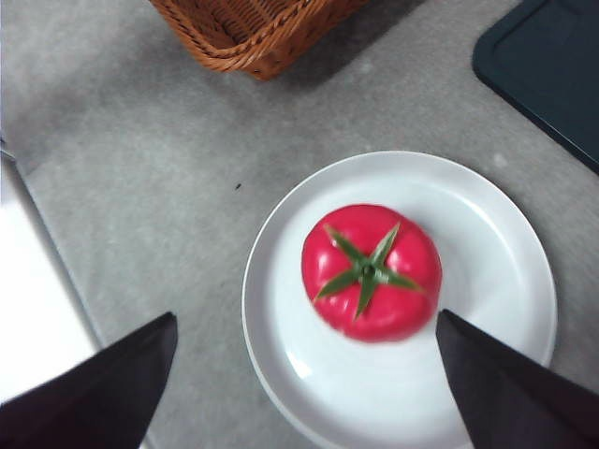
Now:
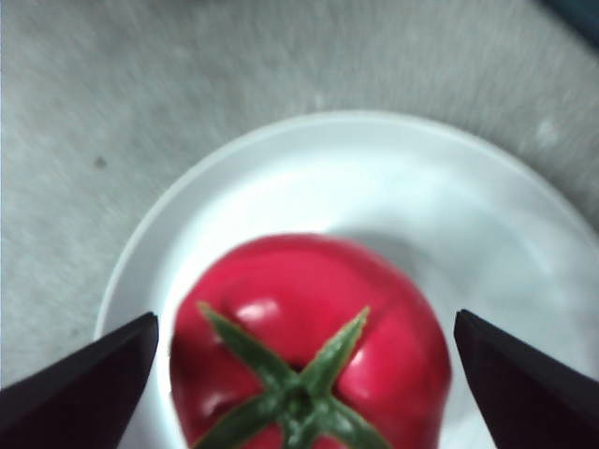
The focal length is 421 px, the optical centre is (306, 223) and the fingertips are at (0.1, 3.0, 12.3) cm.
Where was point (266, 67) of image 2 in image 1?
[337, 130]
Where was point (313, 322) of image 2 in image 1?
[373, 236]
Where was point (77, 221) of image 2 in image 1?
[224, 219]
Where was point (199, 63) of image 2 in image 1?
[297, 129]
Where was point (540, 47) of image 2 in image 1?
[495, 115]
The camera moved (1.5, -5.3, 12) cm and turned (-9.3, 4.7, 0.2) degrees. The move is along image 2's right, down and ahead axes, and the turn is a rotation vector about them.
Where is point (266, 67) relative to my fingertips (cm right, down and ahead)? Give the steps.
Same point in image 1: (337, 130)
Lens distortion: small
With the camera's turn undone = (337, 130) rotated by (9.3, -4.7, -0.2) degrees = (303, 55)
Parallax in x = 303 − 266 = 37 px
Pixels from centre = 303 − 306 = -3 px
Depth = (focal length × move right − pixels from centre × move ahead) ÷ parallax = (421 × 1.5 − (-3) × 12) ÷ 37 = (631.5 − (-36)) ÷ 37 = 667.5 ÷ 37 = 18.0 cm
Right of the camera = (x − centre x) × depth ÷ focal length = (266 − 306) × 18.0 ÷ 421 = -1.7 cm
Down from the camera = (y − centre y) × depth ÷ focal length = (67 − 223) × 18.0 ÷ 421 = -6.7 cm
Offset = (right, down, depth) − fingertips = (-1.7, -6.7, 18.0) − (0.1, 3.0, 12.3) = (-1.8, -9.7, 5.7) cm
Is that point where the fingertips would close? no
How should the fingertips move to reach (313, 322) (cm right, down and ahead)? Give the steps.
Same point in image 1: (373, 236)
Lens distortion: small
With the camera's turn undone = (373, 236) rotated by (9.3, -4.7, -0.2) degrees = (338, 167)
Parallax in y = 167 − 322 = -155 px
Pixels from centre = 167 − 223 = -56 px
Depth = (focal length × move down − pixels from centre × move ahead) ÷ parallax = (421 × (-5.3) − (-56) × 12) ÷ (-155) = (-2231.3 − (-672)) ÷ (-155) = -1559.3 ÷ (-155) = 10.1 cm
Right of the camera = (x − centre x) × depth ÷ focal length = (313 − 306) × 10.1 ÷ 421 = 0.2 cm
Down from the camera = (y − centre y) × depth ÷ focal length = (322 − 223) × 10.1 ÷ 421 = 2.4 cm
Offset = (right, down, depth) − fingertips = (0.2, 2.4, 10.1) − (0.1, 3.0, 12.3) = (0.1, -0.6, -2.2) cm
Is that point where the fingertips would close? maybe
